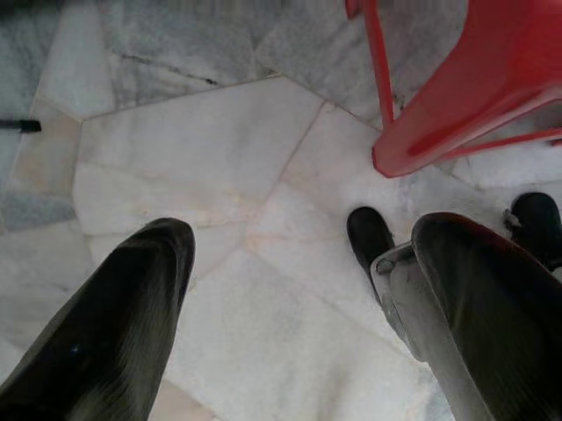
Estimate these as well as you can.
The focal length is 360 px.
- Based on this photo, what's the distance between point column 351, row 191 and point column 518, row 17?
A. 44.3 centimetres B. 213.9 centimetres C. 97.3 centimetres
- A
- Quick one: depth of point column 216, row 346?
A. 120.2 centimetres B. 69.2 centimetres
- B
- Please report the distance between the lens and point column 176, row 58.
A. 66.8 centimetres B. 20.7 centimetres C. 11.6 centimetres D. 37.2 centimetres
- A
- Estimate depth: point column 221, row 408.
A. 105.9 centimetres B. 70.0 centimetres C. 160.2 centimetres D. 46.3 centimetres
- B
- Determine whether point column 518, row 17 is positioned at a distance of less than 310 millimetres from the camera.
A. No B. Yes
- B
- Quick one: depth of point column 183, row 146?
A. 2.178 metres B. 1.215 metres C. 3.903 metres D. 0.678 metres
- D
